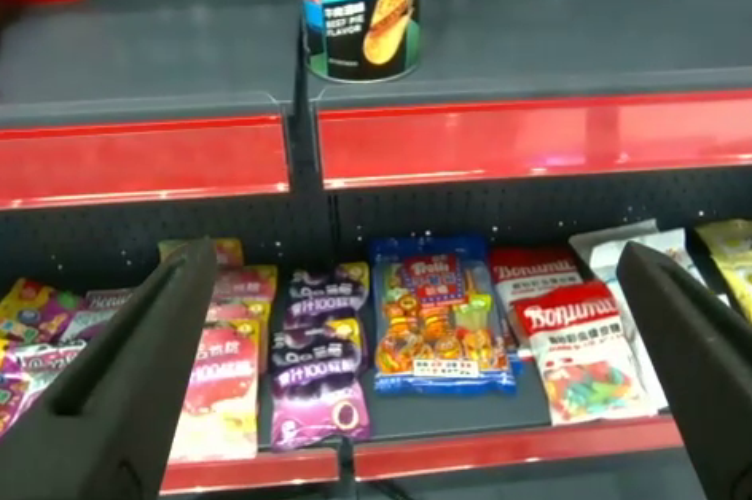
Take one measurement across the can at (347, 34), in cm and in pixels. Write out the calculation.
Actual span ≈ 6.0 cm
Edge pixels: (303, 34), (418, 34)
Apparent span = 418 - 303 = 115 px
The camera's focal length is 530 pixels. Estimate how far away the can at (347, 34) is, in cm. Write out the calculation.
Distance = focal length · actual span / apparent span = 530 · 6.0 / 115 = 27.7 cm
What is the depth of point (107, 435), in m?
0.077
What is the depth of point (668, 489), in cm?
92.5
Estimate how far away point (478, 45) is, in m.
0.306
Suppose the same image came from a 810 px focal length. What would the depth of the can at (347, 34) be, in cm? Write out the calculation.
Distance = focal length · actual span / apparent span = 810 · 6.0 / 115 = 42.3 cm
